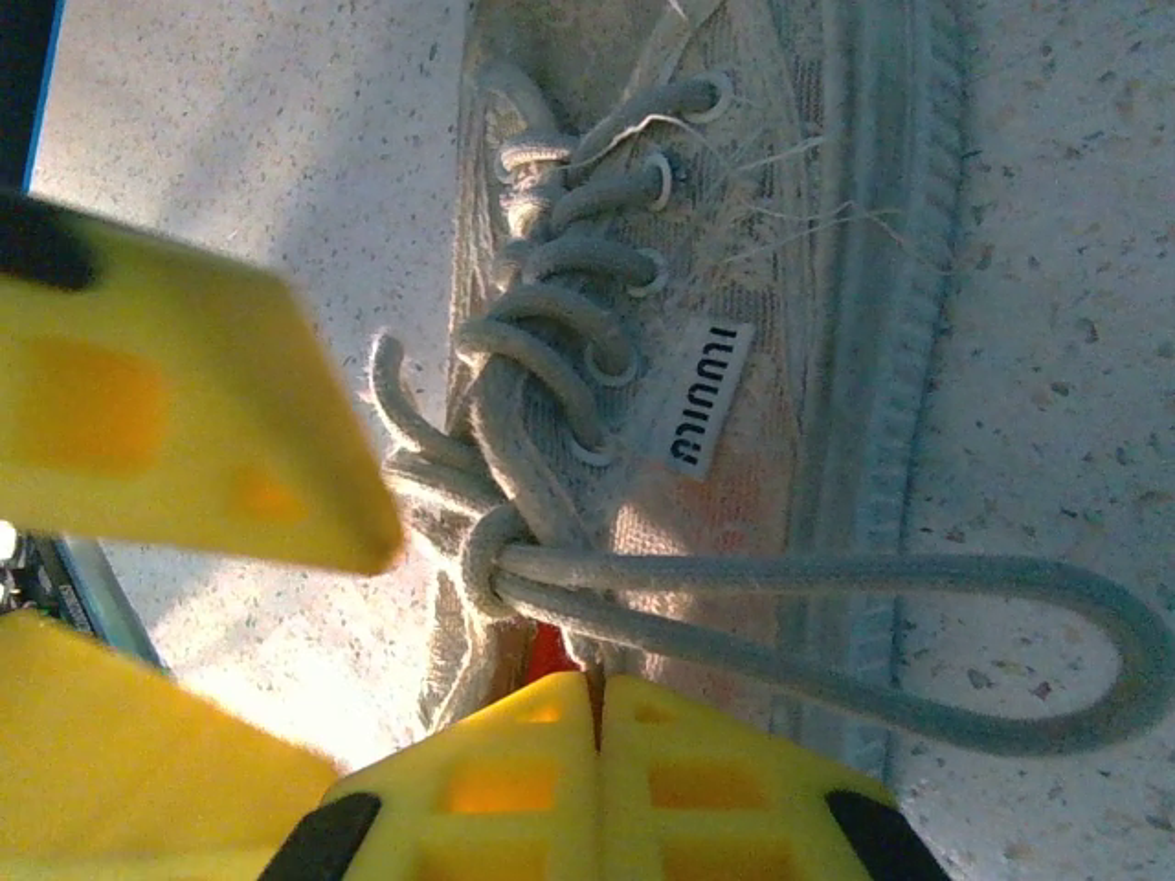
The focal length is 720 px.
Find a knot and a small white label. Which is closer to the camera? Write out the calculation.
Knot: pixel (500, 527), depth ≈ 9.2 cm
Small white label: pixel (716, 344), depth ≈ 11.2 cm
Compare the depths: 9.2 < 11.2
Answer: knot
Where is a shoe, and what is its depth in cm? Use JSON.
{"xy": [707, 200], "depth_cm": 11.5}
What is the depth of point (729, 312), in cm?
11.2
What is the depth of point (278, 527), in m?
0.068
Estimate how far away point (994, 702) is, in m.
0.131
